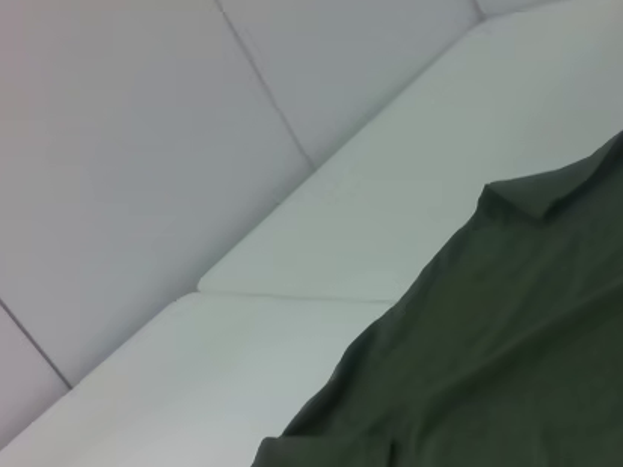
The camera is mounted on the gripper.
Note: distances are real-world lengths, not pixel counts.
From the spot at (x=162, y=264), how far is the spot at (x=341, y=157)?
Approx. 25.0 cm
The spot at (x=162, y=374) — depth?
Approx. 85.0 cm
Looking at this photo, what's the depth of the spot at (x=103, y=161)?
Approx. 98.0 cm
What's the z-distance of the spot at (x=252, y=125) from the camera?
Approx. 108.4 cm
Which one's further back, the spot at (x=341, y=157) or the spot at (x=136, y=342)?
The spot at (x=341, y=157)
Give an estimate of the distance between the spot at (x=162, y=374) and the spot at (x=136, y=342).
Approx. 10.6 cm
